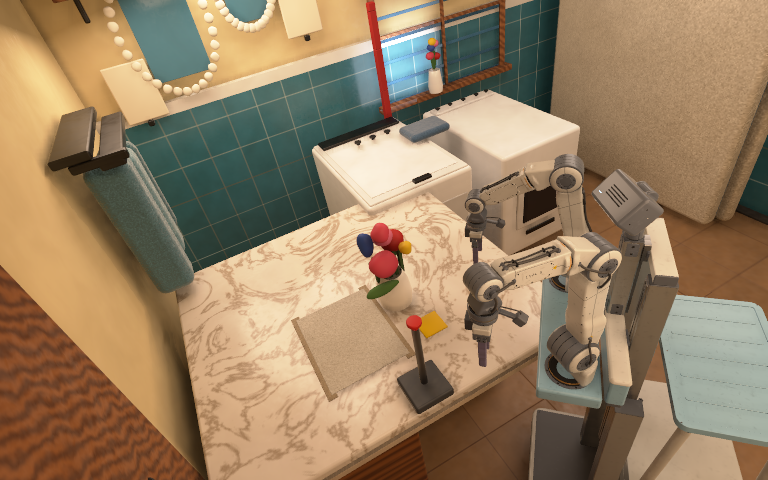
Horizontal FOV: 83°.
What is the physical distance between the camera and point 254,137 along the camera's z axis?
3.30m

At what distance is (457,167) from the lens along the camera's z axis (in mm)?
2743

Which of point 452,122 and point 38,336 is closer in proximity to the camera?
point 38,336

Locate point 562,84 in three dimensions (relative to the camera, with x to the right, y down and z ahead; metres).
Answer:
(1.602, -1.396, 3.930)

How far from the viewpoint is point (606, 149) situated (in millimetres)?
3786

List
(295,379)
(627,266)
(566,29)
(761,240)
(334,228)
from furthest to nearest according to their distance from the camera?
1. (566,29)
2. (761,240)
3. (334,228)
4. (295,379)
5. (627,266)

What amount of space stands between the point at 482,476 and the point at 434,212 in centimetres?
140.8

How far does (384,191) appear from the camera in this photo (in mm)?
2651

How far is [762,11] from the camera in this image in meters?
2.45

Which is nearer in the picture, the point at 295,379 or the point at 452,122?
the point at 295,379

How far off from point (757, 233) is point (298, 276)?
10.932 feet

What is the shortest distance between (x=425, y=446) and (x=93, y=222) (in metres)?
1.99

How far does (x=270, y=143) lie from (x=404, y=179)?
1.26 metres

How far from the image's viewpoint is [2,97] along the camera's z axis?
5.194 feet

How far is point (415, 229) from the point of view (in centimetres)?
242.2

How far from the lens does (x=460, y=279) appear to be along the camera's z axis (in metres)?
2.07

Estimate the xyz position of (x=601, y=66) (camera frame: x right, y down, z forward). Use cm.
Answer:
(173.9, -138.7, 350.0)

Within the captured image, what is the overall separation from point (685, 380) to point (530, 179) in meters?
0.74

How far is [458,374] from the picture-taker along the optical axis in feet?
5.52

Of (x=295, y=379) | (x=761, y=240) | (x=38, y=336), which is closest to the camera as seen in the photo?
(x=38, y=336)

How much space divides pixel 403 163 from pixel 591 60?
6.405 ft

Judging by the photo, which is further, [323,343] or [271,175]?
[271,175]

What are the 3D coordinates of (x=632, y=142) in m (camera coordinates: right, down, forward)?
(2.002, -0.785, 3.528)
